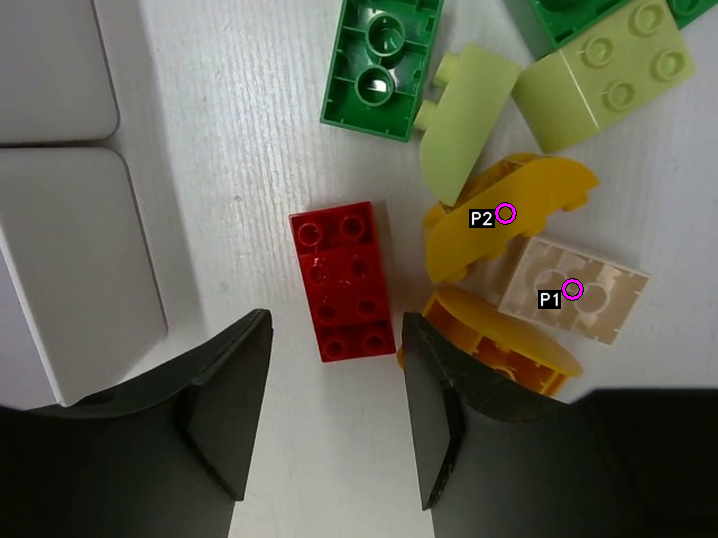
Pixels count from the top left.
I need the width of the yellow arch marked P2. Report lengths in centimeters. 1.9 cm
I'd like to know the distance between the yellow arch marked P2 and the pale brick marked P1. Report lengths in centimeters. 4.4 cm
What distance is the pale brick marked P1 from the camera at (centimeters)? 16.4 cm
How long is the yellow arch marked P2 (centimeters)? 5.9 cm
